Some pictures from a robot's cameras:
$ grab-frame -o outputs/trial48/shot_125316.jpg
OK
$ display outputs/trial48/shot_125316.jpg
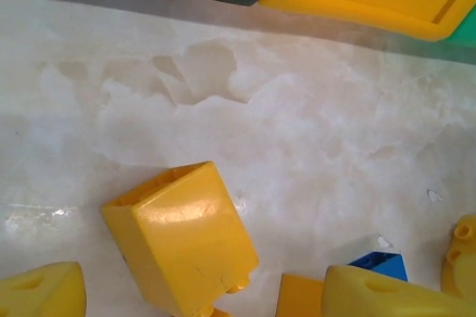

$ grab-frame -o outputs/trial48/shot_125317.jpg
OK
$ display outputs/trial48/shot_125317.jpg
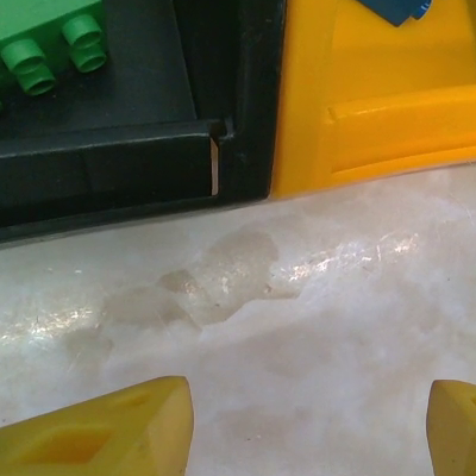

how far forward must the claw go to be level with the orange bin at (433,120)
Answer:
I'd say 7.0 centimetres.
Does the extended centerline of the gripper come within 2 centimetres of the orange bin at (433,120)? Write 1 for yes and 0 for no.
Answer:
0
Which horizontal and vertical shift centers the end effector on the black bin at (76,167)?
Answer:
5.4 centimetres left and 3.8 centimetres up in the end effector's frame.
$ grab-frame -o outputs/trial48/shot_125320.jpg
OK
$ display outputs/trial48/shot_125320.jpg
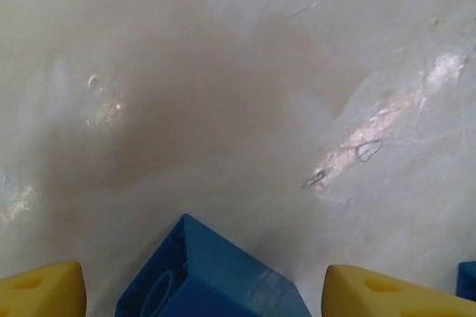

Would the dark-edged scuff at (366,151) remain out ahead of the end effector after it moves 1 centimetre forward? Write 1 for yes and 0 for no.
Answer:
1
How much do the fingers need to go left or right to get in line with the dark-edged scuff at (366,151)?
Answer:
4.3 centimetres right, more or less.
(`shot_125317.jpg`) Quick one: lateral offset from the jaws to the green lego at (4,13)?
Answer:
7.4 centimetres left or so.
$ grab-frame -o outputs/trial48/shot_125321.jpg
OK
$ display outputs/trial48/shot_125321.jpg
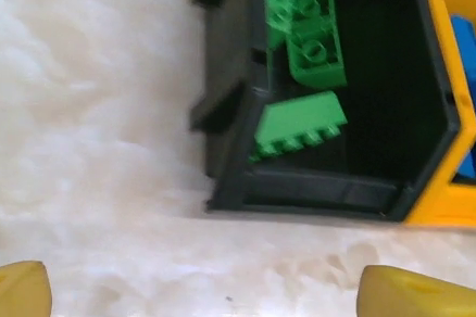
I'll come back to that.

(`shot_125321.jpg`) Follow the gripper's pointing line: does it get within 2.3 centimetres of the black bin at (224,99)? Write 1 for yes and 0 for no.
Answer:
1
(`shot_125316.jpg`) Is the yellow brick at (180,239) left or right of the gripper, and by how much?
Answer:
Best guess: 0.7 centimetres left.
